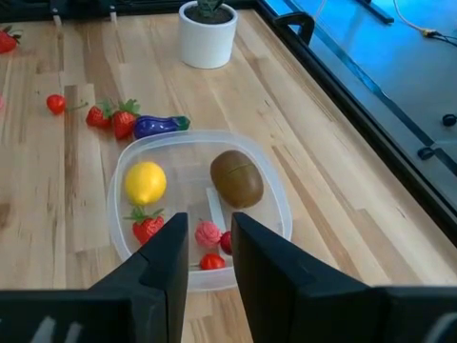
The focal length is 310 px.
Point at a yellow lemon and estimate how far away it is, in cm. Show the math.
Position in the image: (146, 177)
Edge pixels: (145, 162), (145, 204)
Size in the image = 204 − 162 = 42 px
Physical size ≈ 4.6 cm
Depth = focal length × physical size / size in the image = 310 × 4.6 / 42 = 34.0 cm
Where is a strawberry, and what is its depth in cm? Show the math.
Position in the image: (127, 113)
Edge pixels: (116, 138), (132, 99)
Size in the image = √((132 − 116)² + (138 − 99)²) = 42 px
Physical size ≈ 5.6 cm
Depth = focal length × physical size / size in the image = 310 × 5.6 / 42 = 41.3 cm
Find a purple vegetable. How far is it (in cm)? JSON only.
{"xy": [150, 125], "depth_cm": 39.2}
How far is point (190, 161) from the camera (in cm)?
39.4
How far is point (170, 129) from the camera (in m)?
0.405
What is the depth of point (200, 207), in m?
0.352
